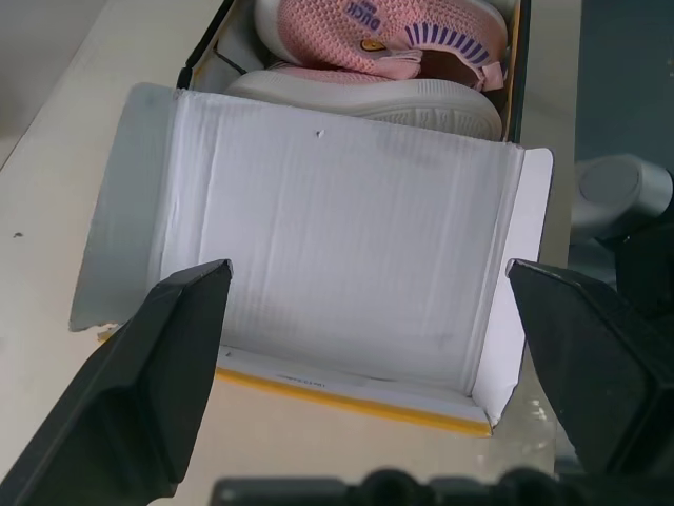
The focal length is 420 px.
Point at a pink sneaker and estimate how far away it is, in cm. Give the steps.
Pixel: (377, 37)
Opposite edges: (265, 45), (506, 45)
Size in pixels = 506 - 265 = 241 px
True size: about 14.3 cm
Depth = focal length * true size / size in pixels = 420 * 14.3 / 241 = 24.9 cm
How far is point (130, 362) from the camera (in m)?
0.06
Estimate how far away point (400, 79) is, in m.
0.24
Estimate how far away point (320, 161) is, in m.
0.21
